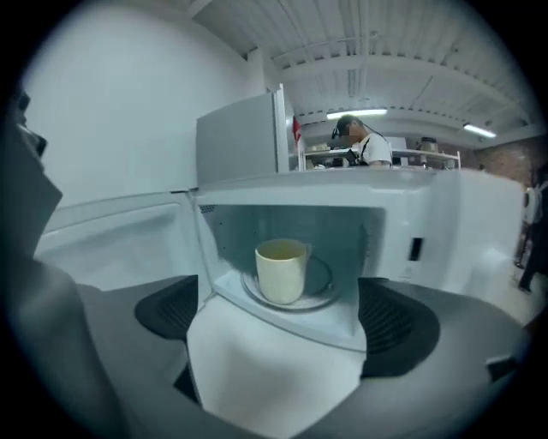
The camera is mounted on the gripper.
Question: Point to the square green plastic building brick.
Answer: Not in frame

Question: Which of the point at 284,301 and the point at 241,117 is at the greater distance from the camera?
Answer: point at 241,117

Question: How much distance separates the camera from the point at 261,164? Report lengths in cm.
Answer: 55.9

